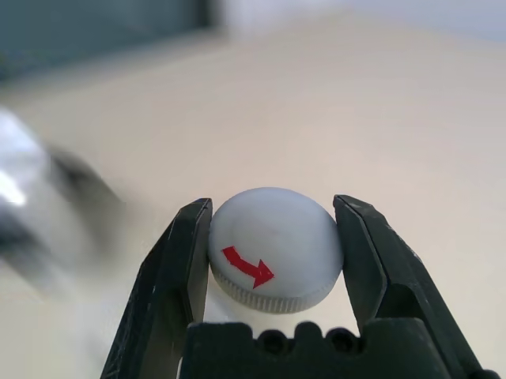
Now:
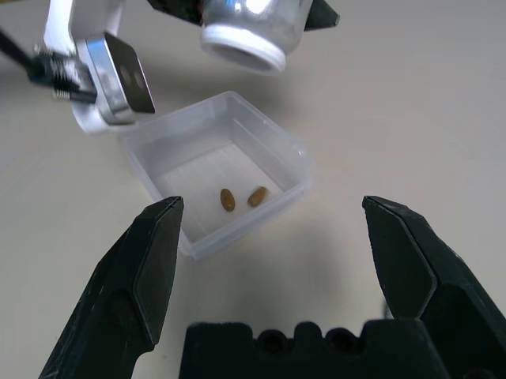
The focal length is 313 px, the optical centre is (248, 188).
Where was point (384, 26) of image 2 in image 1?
[320, 136]
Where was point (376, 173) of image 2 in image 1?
hidden
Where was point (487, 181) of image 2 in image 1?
hidden
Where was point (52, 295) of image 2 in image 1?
out of view
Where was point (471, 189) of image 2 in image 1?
hidden
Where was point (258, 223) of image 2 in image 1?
out of view
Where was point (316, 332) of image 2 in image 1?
on the gripper
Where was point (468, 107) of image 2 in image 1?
hidden
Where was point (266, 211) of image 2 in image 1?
out of view
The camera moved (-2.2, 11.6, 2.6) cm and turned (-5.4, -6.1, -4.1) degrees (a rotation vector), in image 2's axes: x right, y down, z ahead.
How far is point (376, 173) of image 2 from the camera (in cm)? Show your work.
Match in image 1: hidden, so can't triangulate
Depth by eye ≈ 25.0 cm
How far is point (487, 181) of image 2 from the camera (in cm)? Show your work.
Match in image 1: hidden, so can't triangulate
Depth by eye ≈ 23.5 cm
